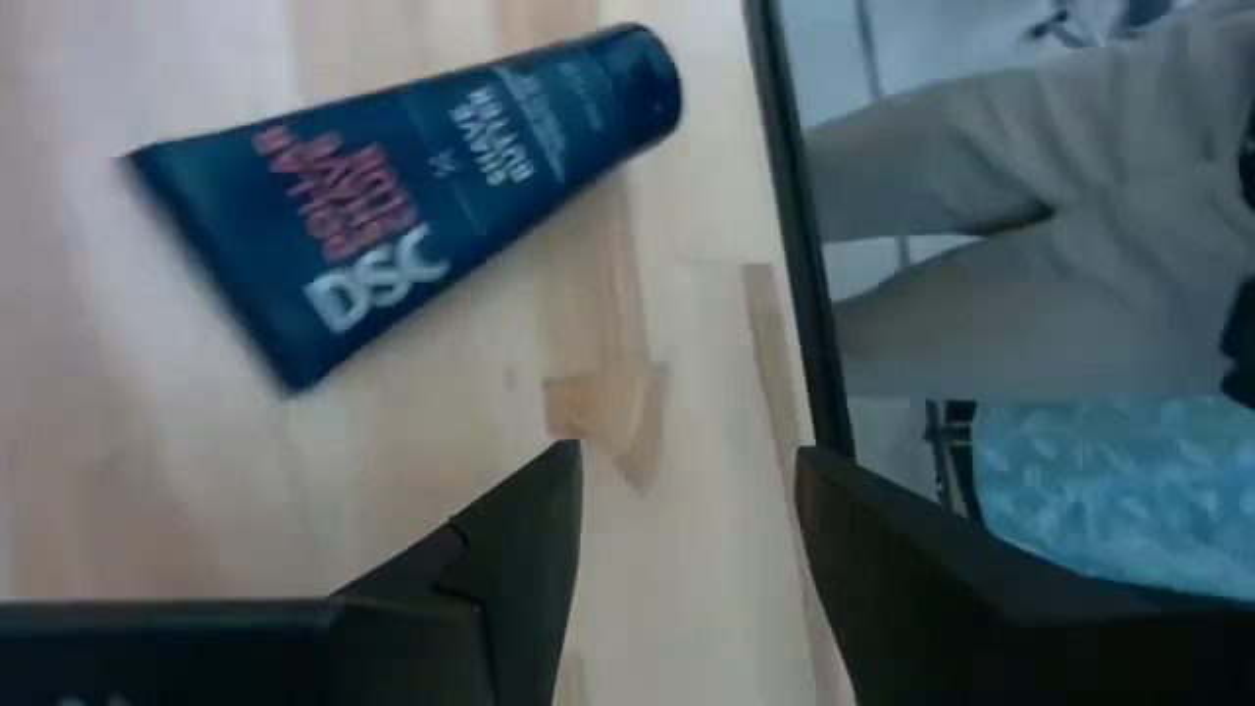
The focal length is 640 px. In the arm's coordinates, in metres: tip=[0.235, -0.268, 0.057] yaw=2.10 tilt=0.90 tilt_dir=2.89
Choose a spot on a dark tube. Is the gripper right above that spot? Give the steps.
Dark tube: pixel (422, 187)
Going straight down, the gripper lands at: (546, 480)
Offset right in the picture ≈ -0.040 m
Offset up in the picture ≈ 0.051 m
Picture right, in the arm's axes = (cos(yaw), sin(yaw)) = (cos(2.10), sin(2.10)) = (-0.505, 0.863)
Picture up, in the arm's axes = (-sin(yaw), cos(yaw)) = (-0.863, -0.505)
Move = offset right * picture right + offset up * picture up = -0.040 * (-0.505, 0.863) + 0.051 * (-0.863, -0.505) = (-0.024, -0.060) m
Goal = tip + move = (0.235, -0.268) + (-0.024, -0.060) = (0.211, -0.328) m
Length of the move = sqrt((-0.024)^2 + (-0.060)^2) = 0.065 m
Lined up (within 0.02 m)? 0.065 >= 0.02, so no
